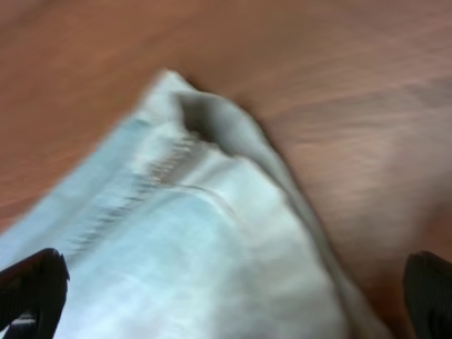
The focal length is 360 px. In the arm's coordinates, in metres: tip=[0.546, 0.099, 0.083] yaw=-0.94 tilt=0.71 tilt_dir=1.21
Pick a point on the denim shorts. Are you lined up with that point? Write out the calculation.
Denim shorts: pixel (177, 220)
Spot straight below the gripper: (312, 234)
Error right in the image ≈ -0.077 m
Error up in the image ≈ 0.004 m
Image right, in the arm's axes = (cos(yaw), sin(yaw)) = (cos(-0.94), sin(-0.94)) = (0.590, -0.808)
Image up, in the arm's axes = (-sin(yaw), cos(yaw)) = (0.808, 0.590)
Move = error right × image right + error up × image up = -0.077 × (0.590, -0.808) + 0.004 × (0.808, 0.590) = (-0.042, 0.065) m
Goal = tip + move = (0.546, 0.099) + (-0.042, 0.065) = (0.504, 0.164) m
Distance to move = √((-0.042)² + 0.065²) = 0.077 m
Lined up (within 0.02 m)? 0.077 ≥ 0.02, so no
